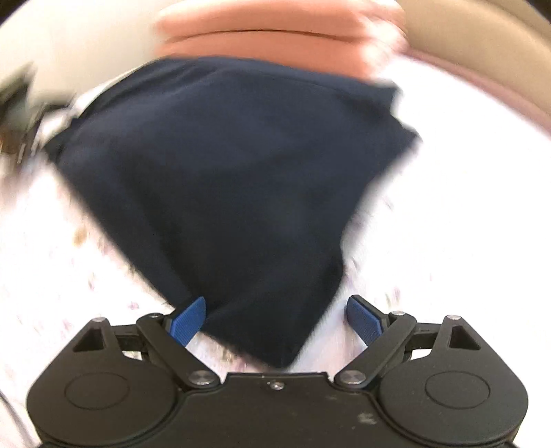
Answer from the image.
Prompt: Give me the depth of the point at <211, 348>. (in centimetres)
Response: 12.4 centimetres

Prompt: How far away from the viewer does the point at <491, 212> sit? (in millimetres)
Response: 197 millimetres

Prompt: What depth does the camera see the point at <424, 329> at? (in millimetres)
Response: 83 millimetres

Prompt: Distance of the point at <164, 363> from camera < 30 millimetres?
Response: no

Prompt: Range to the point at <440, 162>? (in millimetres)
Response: 238 millimetres

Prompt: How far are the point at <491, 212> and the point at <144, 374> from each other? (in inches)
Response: 11.7 inches

